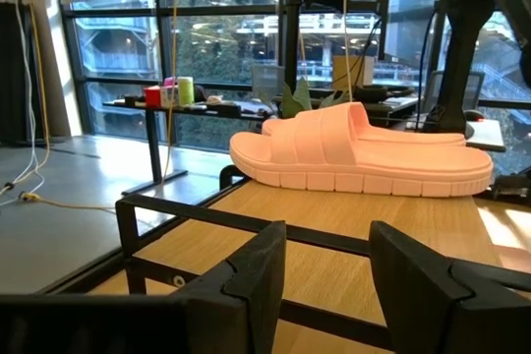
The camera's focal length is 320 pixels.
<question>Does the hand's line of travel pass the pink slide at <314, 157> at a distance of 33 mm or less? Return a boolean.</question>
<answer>True</answer>
